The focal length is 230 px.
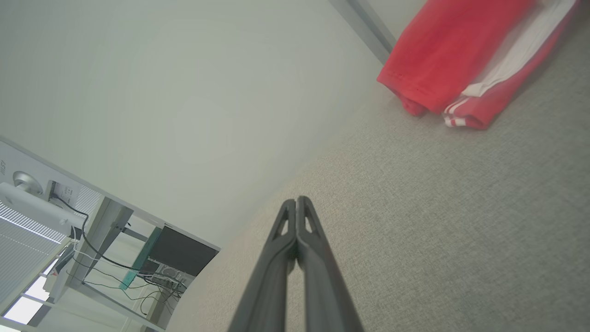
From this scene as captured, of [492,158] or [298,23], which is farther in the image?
[298,23]

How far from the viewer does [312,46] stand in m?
0.624

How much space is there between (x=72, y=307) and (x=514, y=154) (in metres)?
3.169

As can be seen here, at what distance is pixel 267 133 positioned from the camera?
2.472ft

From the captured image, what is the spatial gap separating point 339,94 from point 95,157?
848 millimetres

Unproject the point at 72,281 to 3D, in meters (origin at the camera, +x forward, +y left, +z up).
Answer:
(1.253, 1.273, -0.550)

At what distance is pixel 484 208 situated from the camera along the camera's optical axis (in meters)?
0.160

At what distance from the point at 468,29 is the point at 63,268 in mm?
1760

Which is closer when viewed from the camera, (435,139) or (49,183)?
(435,139)

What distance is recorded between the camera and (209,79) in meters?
0.659

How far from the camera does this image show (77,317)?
202.8 centimetres

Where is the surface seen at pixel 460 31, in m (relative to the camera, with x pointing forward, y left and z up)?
(0.215, -0.162, 0.152)

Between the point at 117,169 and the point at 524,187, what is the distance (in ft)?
3.371

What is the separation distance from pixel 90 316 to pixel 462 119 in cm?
311.0

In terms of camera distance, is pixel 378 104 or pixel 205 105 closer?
pixel 378 104

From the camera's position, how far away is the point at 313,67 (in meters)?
0.653

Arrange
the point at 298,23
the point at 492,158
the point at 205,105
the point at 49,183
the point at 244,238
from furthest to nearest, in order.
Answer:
1. the point at 49,183
2. the point at 205,105
3. the point at 298,23
4. the point at 244,238
5. the point at 492,158

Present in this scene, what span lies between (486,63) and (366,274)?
0.219m

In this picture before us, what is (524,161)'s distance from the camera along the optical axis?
155mm

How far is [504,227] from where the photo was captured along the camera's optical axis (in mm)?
145

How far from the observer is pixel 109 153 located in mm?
769

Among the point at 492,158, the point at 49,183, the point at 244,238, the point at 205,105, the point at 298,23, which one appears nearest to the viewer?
the point at 492,158

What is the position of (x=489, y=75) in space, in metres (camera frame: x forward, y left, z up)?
(0.192, -0.170, 0.096)
